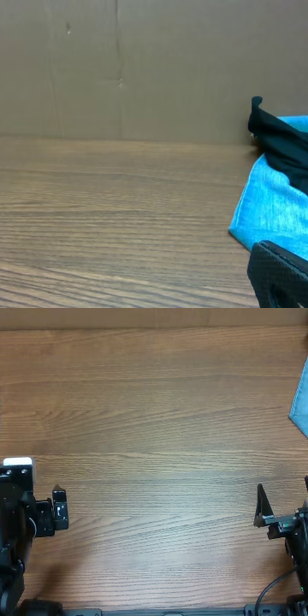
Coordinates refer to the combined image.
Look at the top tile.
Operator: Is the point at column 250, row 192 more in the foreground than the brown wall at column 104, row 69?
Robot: yes
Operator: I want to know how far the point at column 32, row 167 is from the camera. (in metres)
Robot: 0.509 m
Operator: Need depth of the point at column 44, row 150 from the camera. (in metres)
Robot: 0.580 m
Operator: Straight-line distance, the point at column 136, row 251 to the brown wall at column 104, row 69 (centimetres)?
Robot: 38.2 cm
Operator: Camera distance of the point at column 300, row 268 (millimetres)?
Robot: 76 mm
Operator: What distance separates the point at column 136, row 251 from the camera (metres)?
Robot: 0.336 m
